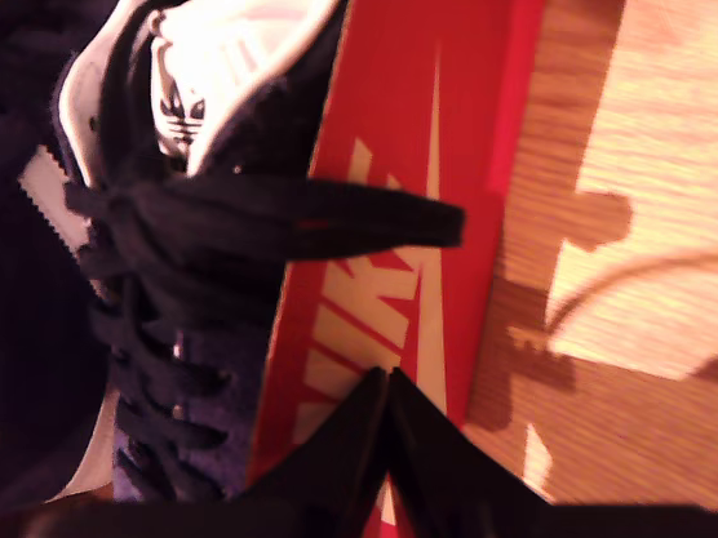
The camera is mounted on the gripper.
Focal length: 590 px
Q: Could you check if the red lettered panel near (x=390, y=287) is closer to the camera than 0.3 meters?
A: Yes
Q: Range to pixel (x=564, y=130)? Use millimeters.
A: Approximately 166 millimeters
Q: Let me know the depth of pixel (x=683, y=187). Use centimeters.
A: Approximately 14.8 centimeters
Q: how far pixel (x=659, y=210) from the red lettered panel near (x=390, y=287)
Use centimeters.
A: Approximately 7.8 centimeters
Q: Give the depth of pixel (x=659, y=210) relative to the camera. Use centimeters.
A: Approximately 15.1 centimeters
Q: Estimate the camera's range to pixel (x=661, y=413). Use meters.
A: Approximately 0.146 meters
